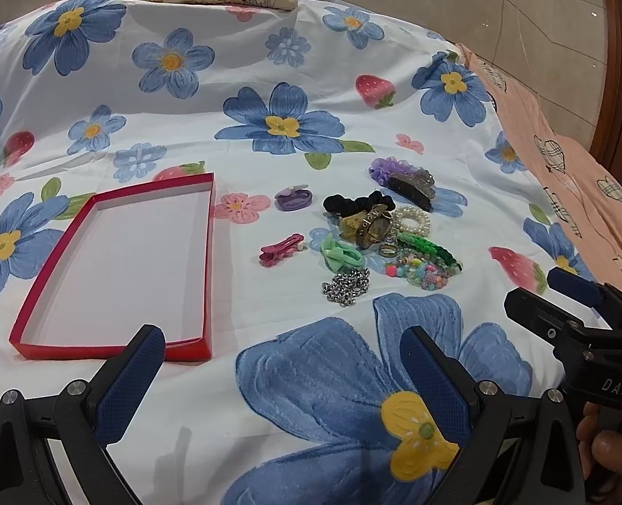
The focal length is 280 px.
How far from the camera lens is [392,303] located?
0.233 m

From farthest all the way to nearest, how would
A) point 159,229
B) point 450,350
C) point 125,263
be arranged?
point 159,229 > point 125,263 > point 450,350

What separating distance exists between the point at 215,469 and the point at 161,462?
33 millimetres

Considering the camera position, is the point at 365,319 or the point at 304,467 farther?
the point at 365,319

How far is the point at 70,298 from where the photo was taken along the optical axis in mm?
219

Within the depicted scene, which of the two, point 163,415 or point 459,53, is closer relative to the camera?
point 163,415

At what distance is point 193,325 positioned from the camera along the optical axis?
0.713 ft

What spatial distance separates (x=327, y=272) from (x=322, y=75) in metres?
0.553

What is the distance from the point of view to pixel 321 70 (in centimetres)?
59.3

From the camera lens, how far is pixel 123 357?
0.242 ft

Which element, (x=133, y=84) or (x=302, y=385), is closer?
(x=302, y=385)

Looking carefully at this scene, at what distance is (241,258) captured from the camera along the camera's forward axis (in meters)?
0.292

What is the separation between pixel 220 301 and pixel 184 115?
18.89 inches

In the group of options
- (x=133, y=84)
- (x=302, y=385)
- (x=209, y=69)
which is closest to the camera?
(x=302, y=385)

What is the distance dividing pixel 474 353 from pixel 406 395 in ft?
0.284

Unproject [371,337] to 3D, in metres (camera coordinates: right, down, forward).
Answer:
(0.048, 0.065, 0.207)

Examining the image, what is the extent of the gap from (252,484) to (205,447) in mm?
37

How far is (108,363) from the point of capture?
69 mm

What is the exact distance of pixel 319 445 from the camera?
14.8 cm

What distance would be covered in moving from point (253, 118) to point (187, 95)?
0.520ft

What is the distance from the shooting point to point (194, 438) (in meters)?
0.133

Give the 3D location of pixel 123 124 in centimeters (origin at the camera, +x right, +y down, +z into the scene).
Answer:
(-39.2, -27.5, 45.5)

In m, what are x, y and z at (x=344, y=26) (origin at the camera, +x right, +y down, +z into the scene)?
(0.104, -0.582, 0.552)
